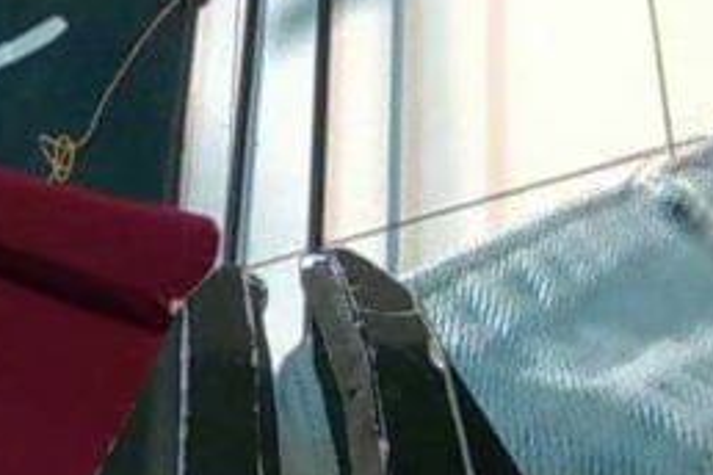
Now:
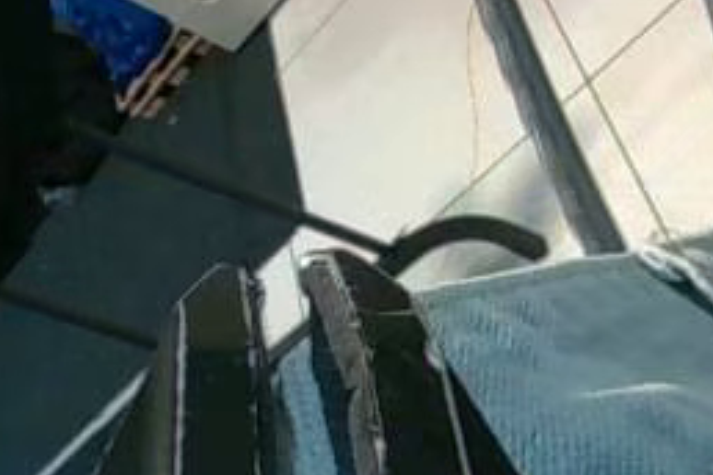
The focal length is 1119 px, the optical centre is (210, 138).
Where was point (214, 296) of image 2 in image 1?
on the gripper
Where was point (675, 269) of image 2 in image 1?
moved
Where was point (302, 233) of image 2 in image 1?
out of view
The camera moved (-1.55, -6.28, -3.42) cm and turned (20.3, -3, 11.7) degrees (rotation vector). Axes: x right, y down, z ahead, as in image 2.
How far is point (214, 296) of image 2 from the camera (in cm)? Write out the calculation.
Match in image 1: it moves with the camera, so can't triangulate
Estimated depth ~ 9.2 cm
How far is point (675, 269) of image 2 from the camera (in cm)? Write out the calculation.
Match in image 1: it moved, so can't triangulate
Estimated depth ~ 16.2 cm
